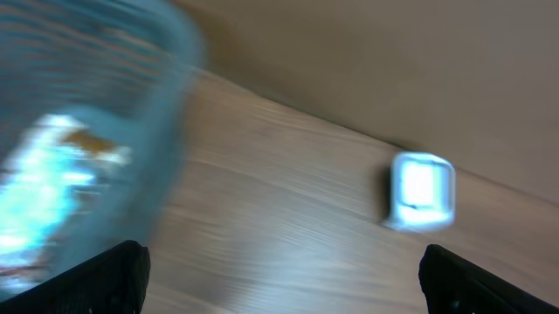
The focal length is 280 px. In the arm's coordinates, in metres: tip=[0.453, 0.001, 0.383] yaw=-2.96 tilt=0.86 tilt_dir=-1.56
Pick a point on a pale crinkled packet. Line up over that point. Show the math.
Pale crinkled packet: pixel (52, 175)
Spot straight below the gripper: (229, 269)
Gap right in the picture ≈ -0.260 m
Gap up in the picture ≈ 0.120 m
Picture right, in the arm's axes = (cos(yaw), sin(yaw)) = (cos(-2.96), sin(-2.96)) = (-0.984, -0.181)
Picture up, in the arm's axes = (-sin(yaw), cos(yaw)) = (0.181, -0.984)
Move = gap right * picture right + gap up * picture up = -0.260 * (-0.984, -0.181) + 0.120 * (0.181, -0.984) = (0.278, -0.071) m
New position = tip + move = (0.453, 0.001) + (0.278, -0.071) = (0.731, -0.070) m
Length of the move = sqrt(0.278^2 + (-0.071)^2) = 0.287 m
Lined up before the move (within 0.02 m)? 0.287 >= 0.02, so no
